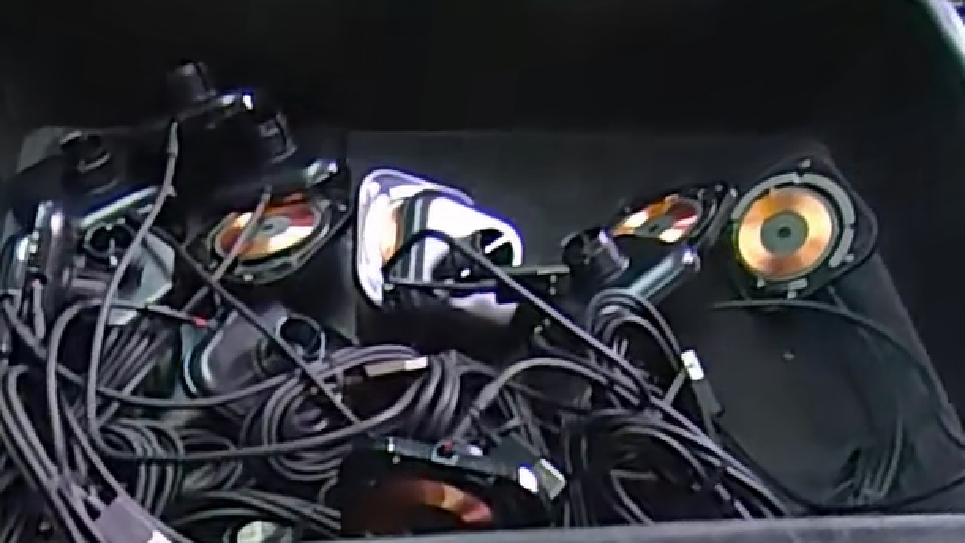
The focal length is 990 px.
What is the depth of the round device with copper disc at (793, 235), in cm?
41.7
